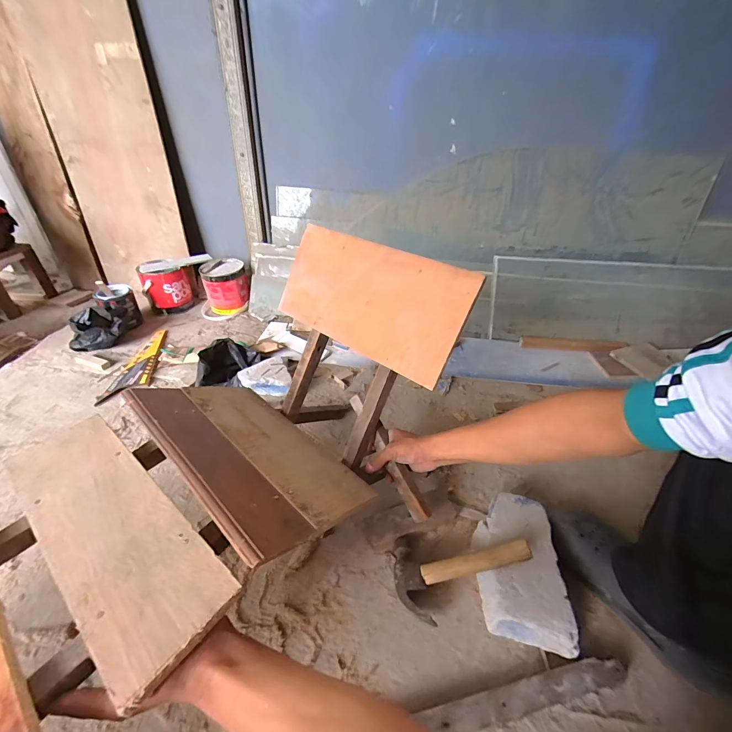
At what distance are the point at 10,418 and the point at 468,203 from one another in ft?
4.698

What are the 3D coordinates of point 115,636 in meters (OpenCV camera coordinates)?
(-0.219, 0.236, 0.294)

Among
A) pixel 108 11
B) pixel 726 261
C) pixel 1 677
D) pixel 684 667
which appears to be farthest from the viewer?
pixel 726 261

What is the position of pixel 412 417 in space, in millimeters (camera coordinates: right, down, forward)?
(121, 133, 876)

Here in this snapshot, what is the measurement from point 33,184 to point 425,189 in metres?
1.413

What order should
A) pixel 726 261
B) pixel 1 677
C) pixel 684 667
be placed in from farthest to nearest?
pixel 726 261
pixel 684 667
pixel 1 677

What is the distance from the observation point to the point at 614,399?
36.7 centimetres

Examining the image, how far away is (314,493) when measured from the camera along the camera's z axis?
45.1cm

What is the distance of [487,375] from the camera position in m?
1.041

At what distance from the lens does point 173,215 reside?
1.204 m

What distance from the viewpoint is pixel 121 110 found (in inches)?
40.75

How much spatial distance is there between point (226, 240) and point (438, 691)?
1.394m

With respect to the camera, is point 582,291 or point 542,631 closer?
point 542,631

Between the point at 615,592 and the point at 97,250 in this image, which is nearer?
the point at 615,592

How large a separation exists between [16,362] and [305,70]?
3.982 ft

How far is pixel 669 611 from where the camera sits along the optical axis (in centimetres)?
44.5

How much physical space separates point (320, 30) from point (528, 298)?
3.316ft

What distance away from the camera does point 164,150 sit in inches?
42.60

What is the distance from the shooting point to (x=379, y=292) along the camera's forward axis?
1.796ft

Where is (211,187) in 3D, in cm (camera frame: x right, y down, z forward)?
(-53.0, -61.0, 115.4)

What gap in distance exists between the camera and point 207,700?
11.29 inches

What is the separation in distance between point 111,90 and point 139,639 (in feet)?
4.605

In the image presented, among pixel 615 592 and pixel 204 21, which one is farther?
pixel 204 21
